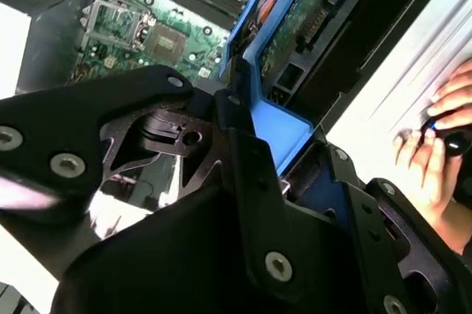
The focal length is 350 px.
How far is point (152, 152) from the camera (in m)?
0.107
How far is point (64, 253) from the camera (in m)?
0.065
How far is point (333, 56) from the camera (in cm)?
12.5
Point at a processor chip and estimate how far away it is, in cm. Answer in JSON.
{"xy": [166, 42], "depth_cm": 42.3}
